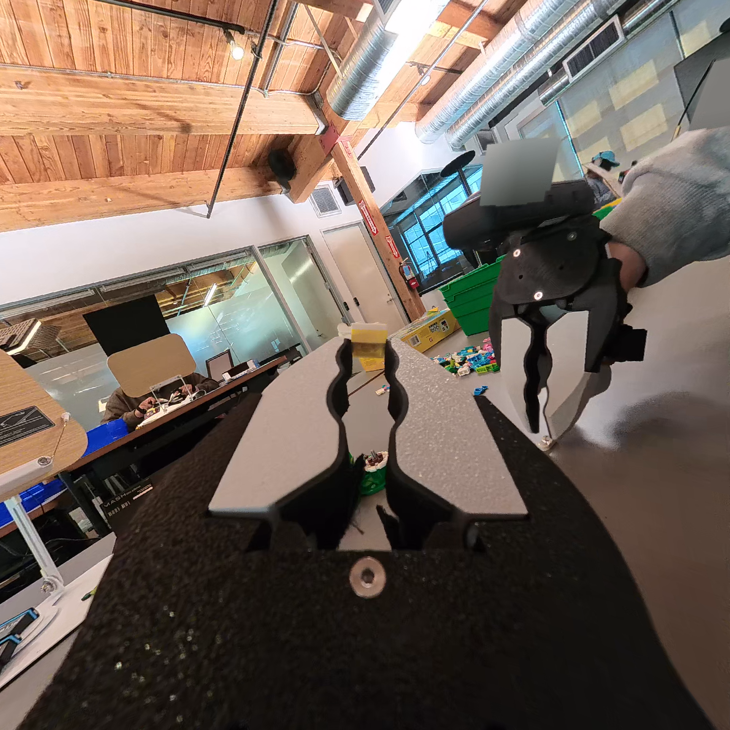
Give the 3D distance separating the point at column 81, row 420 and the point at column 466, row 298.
About 13.1 feet, straight-line.
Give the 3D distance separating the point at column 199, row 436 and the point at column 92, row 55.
About 9.6 feet, straight-line.
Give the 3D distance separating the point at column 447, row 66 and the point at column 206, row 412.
About 17.8 feet, straight-line.
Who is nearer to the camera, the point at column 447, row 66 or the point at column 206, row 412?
Should be the point at column 206, row 412.
